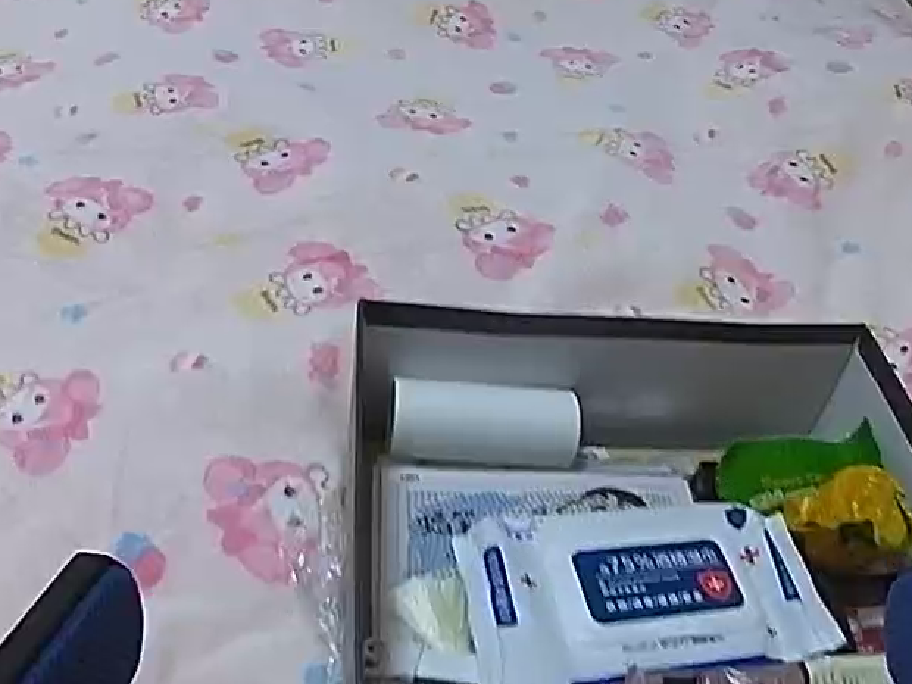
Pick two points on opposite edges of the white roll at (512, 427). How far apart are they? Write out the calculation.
Real span ≈ 10.1 cm
Edge pixels: (390, 419), (581, 432)
Span in the image = √((581 - 390)² + (432 - 419)²) = 191 px
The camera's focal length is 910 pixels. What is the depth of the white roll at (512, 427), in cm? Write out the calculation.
Distance = focal length · real span / span in the image = 910 · 10.1 / 191 = 48.1 cm
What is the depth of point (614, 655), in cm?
35.8
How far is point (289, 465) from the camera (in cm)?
48.6
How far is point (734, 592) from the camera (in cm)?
39.3
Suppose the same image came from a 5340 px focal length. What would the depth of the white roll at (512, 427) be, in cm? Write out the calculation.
Distance = focal length · real span / span in the image = 5340 · 10.1 / 191 = 282.4 cm
